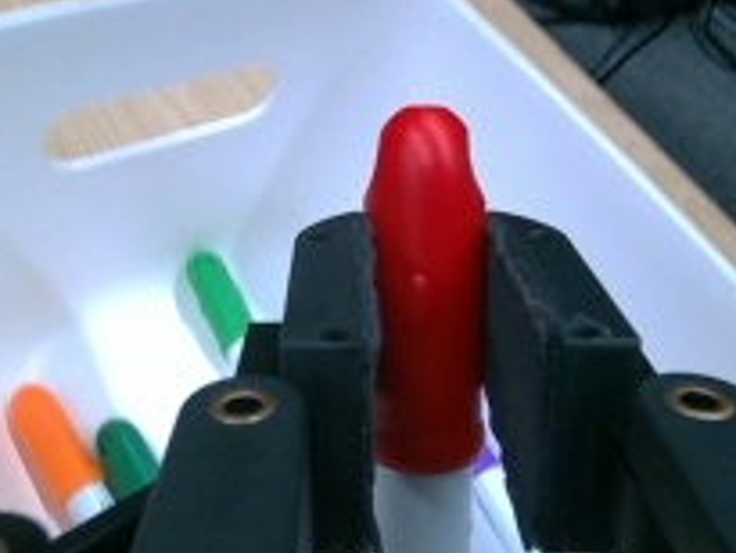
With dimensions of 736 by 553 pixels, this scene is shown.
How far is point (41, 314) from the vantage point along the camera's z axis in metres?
0.292

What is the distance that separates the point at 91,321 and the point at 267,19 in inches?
5.54

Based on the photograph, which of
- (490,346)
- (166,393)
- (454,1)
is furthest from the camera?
(166,393)

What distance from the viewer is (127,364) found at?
0.310 m

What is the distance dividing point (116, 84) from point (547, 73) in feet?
1.082

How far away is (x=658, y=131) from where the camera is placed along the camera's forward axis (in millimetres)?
1520

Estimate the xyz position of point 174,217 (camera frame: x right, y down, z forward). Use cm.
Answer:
(-7.5, -2.3, 30.2)

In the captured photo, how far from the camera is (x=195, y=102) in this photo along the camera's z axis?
1.331ft

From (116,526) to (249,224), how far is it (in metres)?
0.270

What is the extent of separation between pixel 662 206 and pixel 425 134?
0.137 meters

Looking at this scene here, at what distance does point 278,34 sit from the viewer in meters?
0.258

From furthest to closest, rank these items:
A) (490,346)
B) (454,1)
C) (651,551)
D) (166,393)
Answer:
1. (166,393)
2. (454,1)
3. (490,346)
4. (651,551)

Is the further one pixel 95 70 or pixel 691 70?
pixel 691 70

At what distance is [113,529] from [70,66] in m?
0.187

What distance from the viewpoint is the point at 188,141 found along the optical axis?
27.5 centimetres

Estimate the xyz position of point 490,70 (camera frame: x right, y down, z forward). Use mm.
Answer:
(39, -67, 249)

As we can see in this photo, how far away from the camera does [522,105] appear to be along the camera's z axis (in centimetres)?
24.5

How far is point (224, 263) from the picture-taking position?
1.101ft

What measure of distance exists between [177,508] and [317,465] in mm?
20

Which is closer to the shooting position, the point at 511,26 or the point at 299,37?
the point at 299,37

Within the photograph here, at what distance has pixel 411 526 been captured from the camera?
0.383 ft

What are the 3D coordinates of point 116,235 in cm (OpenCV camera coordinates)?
(-9.4, -1.6, 29.1)
